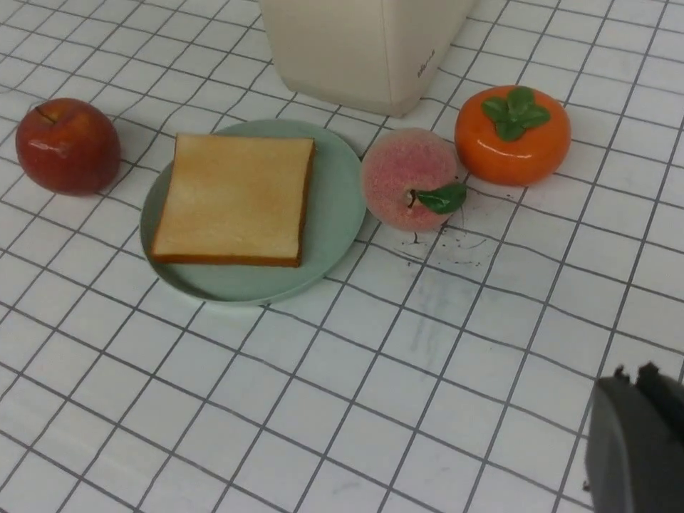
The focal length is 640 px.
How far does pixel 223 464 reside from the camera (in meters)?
0.432

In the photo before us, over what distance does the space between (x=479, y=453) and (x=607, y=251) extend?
0.599 ft

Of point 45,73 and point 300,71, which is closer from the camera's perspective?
point 300,71

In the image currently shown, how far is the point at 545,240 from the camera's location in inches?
19.28

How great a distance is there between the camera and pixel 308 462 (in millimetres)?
425

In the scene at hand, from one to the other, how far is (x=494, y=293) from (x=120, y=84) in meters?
0.416

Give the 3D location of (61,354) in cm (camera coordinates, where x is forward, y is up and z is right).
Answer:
(49.0, -7.2, -20.6)

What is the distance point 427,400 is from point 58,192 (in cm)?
34.5

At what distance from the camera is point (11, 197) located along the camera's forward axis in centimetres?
58.6

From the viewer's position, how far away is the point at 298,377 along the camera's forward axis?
1.499ft

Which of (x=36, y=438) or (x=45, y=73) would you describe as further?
(x=45, y=73)

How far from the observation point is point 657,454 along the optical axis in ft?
0.281

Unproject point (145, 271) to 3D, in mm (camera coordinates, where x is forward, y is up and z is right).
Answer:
(516, -12, -153)

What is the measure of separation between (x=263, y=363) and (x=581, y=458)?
0.223m

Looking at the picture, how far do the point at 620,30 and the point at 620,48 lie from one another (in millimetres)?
24

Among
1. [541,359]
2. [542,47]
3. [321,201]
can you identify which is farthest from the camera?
[542,47]

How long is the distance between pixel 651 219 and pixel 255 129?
33.1 cm

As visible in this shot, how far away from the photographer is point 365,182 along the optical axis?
0.474 m

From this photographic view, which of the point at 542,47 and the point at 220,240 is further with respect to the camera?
the point at 542,47

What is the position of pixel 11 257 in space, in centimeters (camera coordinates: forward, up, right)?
(54.8, -0.1, -27.0)

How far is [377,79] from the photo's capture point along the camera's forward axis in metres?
0.522

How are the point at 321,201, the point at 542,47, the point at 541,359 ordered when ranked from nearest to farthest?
the point at 541,359 < the point at 321,201 < the point at 542,47

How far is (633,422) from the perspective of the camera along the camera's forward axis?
92 mm
